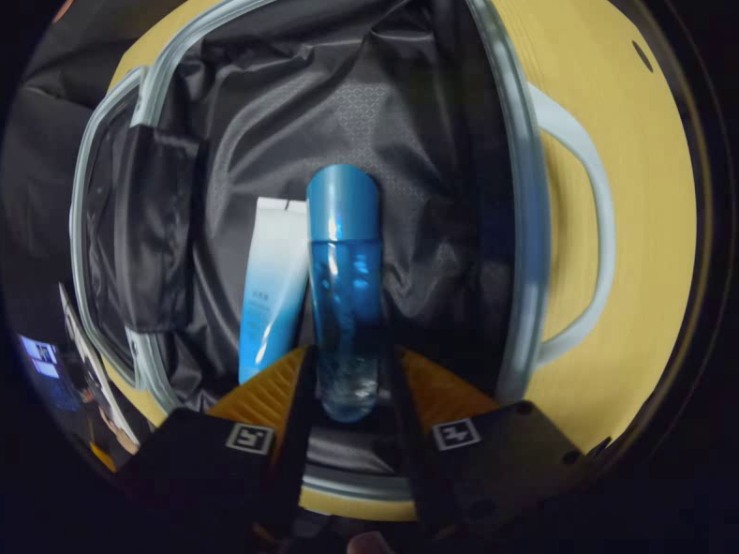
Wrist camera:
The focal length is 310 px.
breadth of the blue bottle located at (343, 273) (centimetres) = 3.4
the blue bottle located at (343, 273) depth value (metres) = 0.139
